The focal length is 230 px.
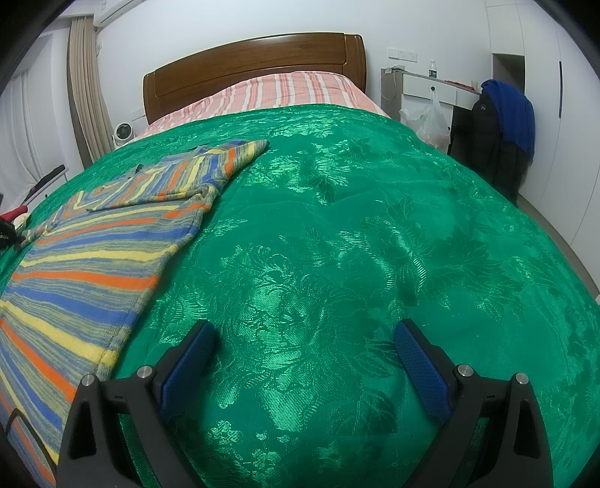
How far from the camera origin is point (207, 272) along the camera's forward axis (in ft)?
0.425

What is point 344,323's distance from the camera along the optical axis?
10.0 cm

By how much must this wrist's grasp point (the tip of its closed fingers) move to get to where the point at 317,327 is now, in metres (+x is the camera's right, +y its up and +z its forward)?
(0.006, 0.005, -0.029)

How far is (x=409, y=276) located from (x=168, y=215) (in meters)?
0.194

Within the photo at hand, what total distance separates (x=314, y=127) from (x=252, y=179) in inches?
9.16

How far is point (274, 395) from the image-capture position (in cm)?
7.9

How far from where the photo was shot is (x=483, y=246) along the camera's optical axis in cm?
12.5

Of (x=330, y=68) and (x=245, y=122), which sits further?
(x=330, y=68)

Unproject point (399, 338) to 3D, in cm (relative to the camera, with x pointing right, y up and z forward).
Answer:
(4.1, -3.5, 8.8)

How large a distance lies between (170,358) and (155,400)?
0.81 inches

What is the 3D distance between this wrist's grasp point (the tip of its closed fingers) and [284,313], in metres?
0.026

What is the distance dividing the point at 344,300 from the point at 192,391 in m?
0.080

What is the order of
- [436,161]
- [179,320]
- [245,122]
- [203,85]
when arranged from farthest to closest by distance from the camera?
[203,85] > [245,122] > [436,161] > [179,320]

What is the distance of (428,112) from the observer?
106.7cm

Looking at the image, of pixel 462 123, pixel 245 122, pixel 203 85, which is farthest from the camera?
pixel 203 85

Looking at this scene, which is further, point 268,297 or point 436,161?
point 436,161

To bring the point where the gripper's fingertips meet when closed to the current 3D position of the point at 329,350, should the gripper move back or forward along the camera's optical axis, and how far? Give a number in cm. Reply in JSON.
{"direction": "back", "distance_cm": 3.8}

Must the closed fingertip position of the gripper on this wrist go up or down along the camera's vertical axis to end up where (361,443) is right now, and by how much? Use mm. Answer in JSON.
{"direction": "down", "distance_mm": 32}

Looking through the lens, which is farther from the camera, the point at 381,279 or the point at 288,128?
the point at 288,128

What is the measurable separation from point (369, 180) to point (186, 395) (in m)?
0.211

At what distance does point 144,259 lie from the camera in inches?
5.22

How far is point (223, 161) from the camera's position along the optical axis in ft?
0.852

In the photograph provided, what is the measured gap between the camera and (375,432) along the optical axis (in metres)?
0.065

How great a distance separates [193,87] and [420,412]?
6.577ft

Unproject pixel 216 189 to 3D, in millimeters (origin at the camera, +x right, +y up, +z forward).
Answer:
(-83, 65, 208)

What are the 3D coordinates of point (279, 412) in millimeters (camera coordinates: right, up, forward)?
(-9, -60, 74)

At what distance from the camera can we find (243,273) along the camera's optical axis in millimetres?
128
